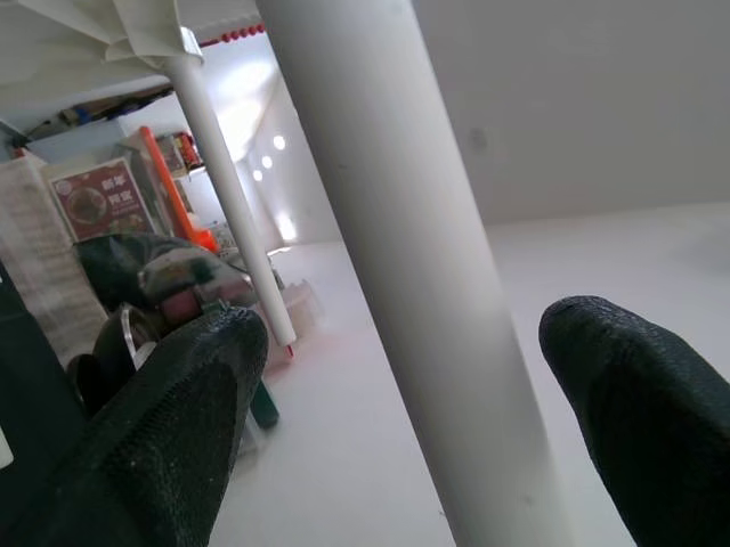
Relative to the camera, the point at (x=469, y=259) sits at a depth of 3.5 inches.
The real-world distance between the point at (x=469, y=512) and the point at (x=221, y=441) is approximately 2.3 inches.
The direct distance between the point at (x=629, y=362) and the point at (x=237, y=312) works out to 2.8 inches.
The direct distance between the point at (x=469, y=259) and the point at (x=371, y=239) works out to 0.8 inches.
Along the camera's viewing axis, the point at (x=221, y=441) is 3.0 inches out.
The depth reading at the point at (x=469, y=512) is 4.0 inches.
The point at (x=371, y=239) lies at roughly 3.4 inches from the camera.
